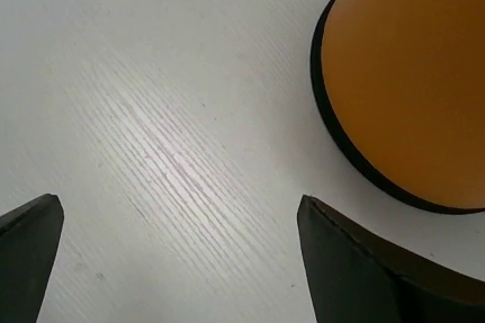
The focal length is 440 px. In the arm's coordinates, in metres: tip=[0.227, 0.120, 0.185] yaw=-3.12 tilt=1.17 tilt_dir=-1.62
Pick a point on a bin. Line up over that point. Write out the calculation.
Bin: at (446, 50)
Going straight down, the gripper lands at: (150, 246)
Error right in the picture ≈ 0.145 m
Error up in the picture ≈ 0.094 m
Picture right, in the arm's axes = (cos(yaw), sin(yaw)) = (cos(-3.12), sin(-3.12)) = (-1.000, -0.022)
Picture up, in the arm's axes = (-sin(yaw), cos(yaw)) = (0.022, -1.000)
Move = error right × picture right + error up × picture up = 0.145 × (-1.000, -0.022) + 0.094 × (0.022, -1.000) = (-0.143, -0.097) m
Target = tip + move = (0.227, 0.120) + (-0.143, -0.097) = (0.084, 0.023) m
Distance to move = √((-0.143)² + (-0.097)²) = 0.173 m
Already lined up (within 0.02 m)? 0.173 ≥ 0.02, so no
